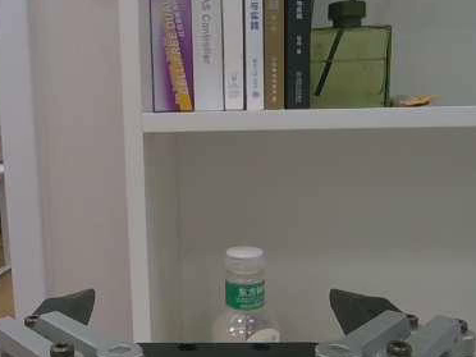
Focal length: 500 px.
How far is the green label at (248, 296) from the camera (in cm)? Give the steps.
Real size ≈ 3.8 cm
Endpoints: (225, 296), (264, 296)
Size in pixels = 264 − 225 = 39 px
Distance = focal length × real size / size in pixels = 500 × 3.8 / 39 = 48.7 cm
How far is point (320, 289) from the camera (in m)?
0.717
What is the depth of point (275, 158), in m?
0.698
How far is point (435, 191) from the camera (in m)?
0.681
